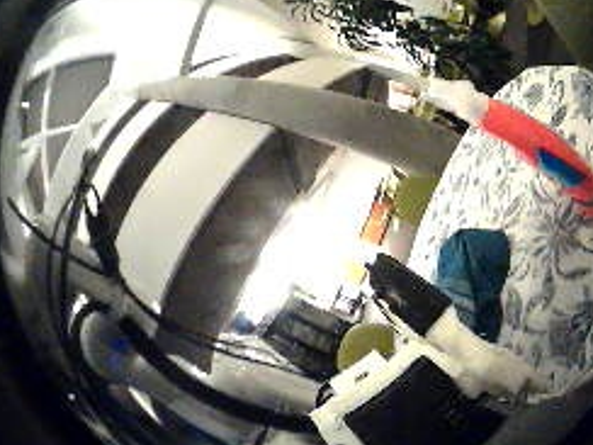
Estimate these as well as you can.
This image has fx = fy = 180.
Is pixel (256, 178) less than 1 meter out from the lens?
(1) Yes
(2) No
2

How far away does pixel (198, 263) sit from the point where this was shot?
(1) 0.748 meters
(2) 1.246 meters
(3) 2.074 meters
3

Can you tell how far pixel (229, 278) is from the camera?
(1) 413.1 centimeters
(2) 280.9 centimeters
2

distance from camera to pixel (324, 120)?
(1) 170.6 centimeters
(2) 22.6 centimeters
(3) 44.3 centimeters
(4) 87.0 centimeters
1

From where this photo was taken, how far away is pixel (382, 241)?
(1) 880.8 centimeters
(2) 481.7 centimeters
2

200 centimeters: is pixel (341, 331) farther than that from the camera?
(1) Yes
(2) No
1

